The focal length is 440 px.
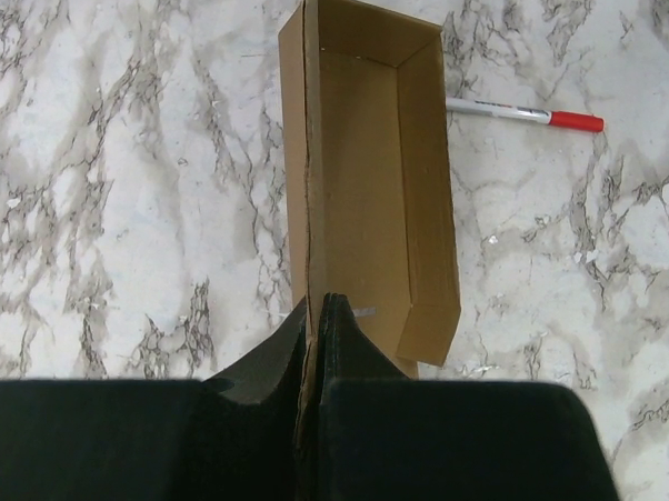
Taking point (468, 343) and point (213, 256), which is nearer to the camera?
point (468, 343)

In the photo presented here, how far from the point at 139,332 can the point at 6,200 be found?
16.8 cm

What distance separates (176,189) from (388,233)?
0.616 feet

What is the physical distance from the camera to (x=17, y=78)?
1.284 ft

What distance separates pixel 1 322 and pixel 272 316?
0.229m

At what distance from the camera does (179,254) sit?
0.361m

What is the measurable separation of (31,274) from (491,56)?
16.91 inches

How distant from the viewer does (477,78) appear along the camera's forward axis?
1.186ft

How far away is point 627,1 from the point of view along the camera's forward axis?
360 mm

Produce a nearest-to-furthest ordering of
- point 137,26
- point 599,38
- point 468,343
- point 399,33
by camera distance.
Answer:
1. point 399,33
2. point 468,343
3. point 599,38
4. point 137,26

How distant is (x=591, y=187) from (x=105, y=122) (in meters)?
0.413

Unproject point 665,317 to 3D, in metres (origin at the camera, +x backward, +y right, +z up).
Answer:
(-0.328, 0.256, -0.052)

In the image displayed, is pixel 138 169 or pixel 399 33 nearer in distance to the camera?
pixel 399 33

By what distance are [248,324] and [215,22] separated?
265 mm

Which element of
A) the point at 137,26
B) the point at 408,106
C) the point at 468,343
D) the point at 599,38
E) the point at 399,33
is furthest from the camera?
the point at 137,26

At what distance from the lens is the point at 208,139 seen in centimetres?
37.2

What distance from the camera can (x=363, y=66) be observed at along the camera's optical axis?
29.3 cm

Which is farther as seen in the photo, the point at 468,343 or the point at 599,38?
the point at 599,38

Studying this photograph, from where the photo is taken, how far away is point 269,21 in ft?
1.250

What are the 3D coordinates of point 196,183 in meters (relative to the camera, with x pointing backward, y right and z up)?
(-0.368, -0.116, 0.056)

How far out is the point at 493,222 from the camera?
34.6cm

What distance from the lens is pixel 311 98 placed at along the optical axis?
164 mm

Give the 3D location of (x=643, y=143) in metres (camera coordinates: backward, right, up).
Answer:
(-0.345, 0.252, 0.087)
